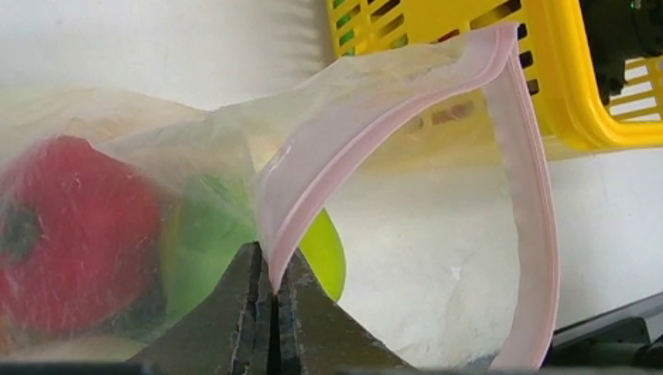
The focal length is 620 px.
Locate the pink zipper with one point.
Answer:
(527,140)

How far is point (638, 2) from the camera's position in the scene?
17.20 inches

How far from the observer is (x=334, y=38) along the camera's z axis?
51.2 centimetres

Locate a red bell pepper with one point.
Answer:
(64, 225)

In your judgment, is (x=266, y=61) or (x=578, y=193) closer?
(x=266, y=61)

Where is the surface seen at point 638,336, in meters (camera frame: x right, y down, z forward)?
(0.309, 0.151, 0.645)

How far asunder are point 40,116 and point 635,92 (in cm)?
51.3

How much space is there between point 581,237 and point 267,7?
1.333 ft

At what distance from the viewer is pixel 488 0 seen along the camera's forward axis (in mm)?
341

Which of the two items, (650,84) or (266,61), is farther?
(650,84)

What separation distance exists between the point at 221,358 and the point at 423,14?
13.79 inches

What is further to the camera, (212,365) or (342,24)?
(342,24)

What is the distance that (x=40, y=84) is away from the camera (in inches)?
15.68

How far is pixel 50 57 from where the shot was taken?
1.328ft

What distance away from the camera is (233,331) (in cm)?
8.8

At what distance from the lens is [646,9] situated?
0.432 meters

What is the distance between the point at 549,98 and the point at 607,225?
43.5cm

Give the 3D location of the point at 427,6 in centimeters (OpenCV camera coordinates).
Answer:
(5.9, -11.4, 39.0)

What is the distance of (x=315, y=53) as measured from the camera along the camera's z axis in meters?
0.513
